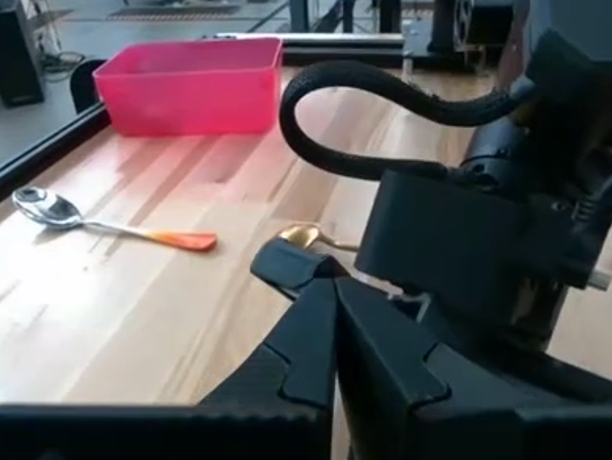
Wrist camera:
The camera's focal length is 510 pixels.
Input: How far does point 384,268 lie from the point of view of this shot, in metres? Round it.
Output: about 0.16 metres
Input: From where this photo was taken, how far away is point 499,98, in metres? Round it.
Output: about 0.17 metres
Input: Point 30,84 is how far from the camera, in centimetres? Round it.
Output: about 328 centimetres
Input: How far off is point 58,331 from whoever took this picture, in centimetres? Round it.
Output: about 29 centimetres
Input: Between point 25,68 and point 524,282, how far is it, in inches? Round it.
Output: about 148 inches
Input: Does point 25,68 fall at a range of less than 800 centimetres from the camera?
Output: yes
